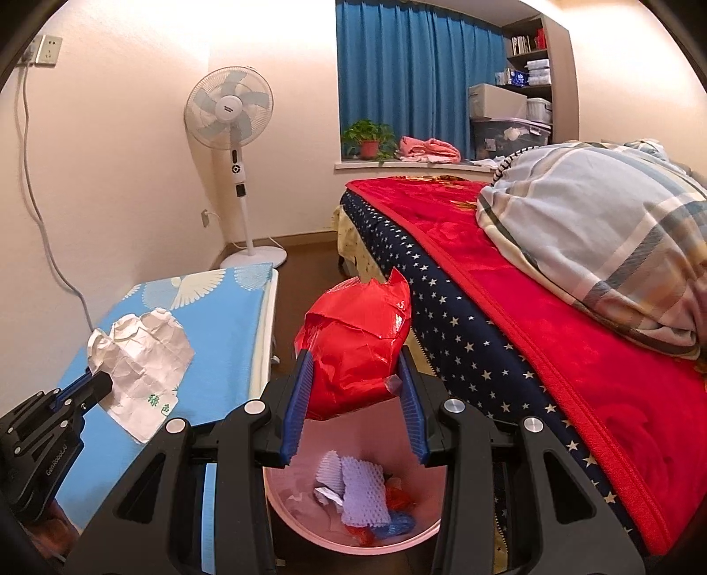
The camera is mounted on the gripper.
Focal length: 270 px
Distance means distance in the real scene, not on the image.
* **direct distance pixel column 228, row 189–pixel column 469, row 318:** 1577 mm
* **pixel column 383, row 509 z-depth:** 340 mm
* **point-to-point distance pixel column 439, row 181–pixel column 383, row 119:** 1312 mm
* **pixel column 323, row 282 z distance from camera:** 1324 mm
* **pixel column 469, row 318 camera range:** 285 mm
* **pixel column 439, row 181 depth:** 1033 mm
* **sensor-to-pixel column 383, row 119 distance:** 1919 mm
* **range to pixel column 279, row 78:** 1161 mm
